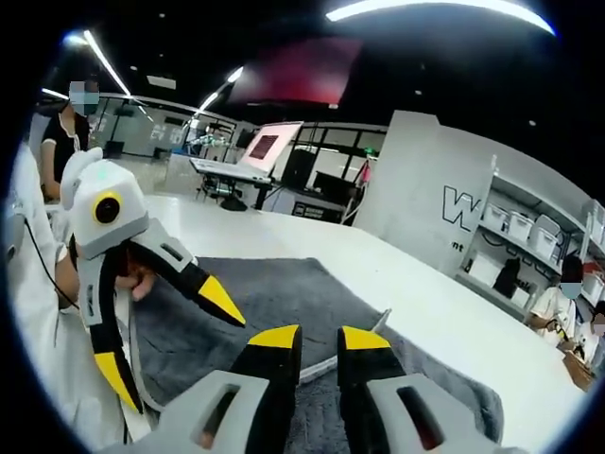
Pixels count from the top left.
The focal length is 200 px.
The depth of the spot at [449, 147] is 2.16 m.
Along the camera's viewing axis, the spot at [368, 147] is 3.68 m out.
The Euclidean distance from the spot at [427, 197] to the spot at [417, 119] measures 1.21 m.
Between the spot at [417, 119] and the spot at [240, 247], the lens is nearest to the spot at [240, 247].
